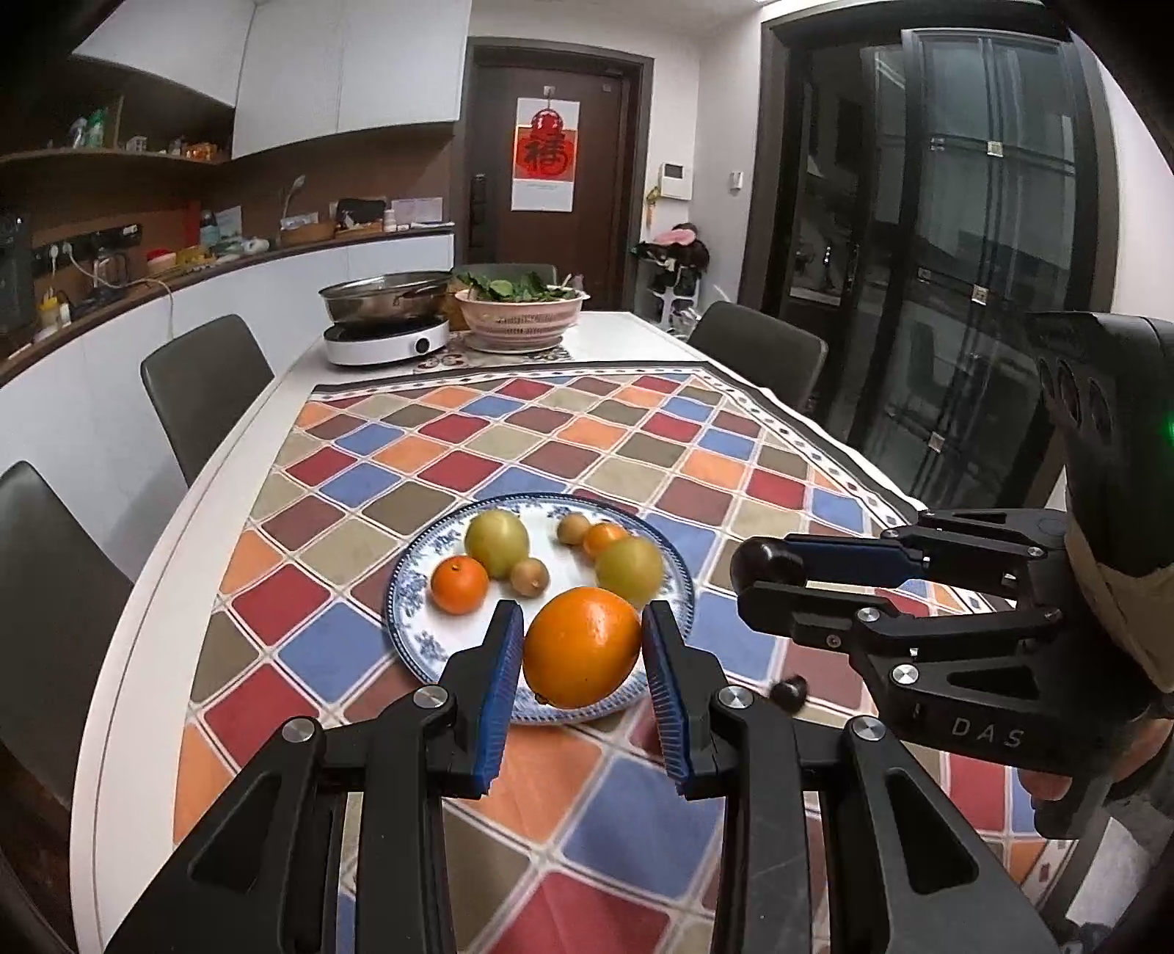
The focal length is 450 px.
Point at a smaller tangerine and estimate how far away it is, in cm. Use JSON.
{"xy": [458, 588], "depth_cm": 28.4}
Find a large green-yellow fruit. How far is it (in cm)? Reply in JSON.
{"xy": [495, 538], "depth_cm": 31.2}
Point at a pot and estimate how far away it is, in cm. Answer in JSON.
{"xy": [389, 299], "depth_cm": 65.6}
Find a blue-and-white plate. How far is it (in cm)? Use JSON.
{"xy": [425, 634], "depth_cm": 27.0}
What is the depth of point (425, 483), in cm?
43.1
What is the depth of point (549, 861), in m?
0.168
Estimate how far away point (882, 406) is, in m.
1.304
